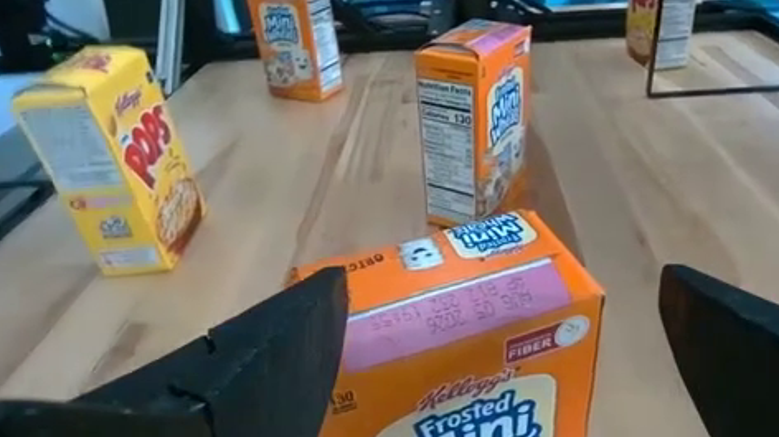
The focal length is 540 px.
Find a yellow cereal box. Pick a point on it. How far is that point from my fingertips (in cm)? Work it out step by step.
Where the fingertips would meet: at (512, 286), depth ≈ 10.9 cm
Yellow cereal box: at (91, 112), depth ≈ 27.8 cm
Forward = object depth − fingertip depth = 27.8 − 10.9 = 16.9 cm
Right of the fingertips ≈ -20.4 cm
Down from the fingertips ≈ -6.2 cm
Straight-line distance = √(forward² + right² + down²) = √(16.9² + (-20.4)² + (-6.2)²) = 27.2 cm
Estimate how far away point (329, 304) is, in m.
0.094
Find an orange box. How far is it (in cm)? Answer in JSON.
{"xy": [289, 2], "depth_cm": 51.6}
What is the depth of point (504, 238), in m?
0.141
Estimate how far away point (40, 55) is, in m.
0.725
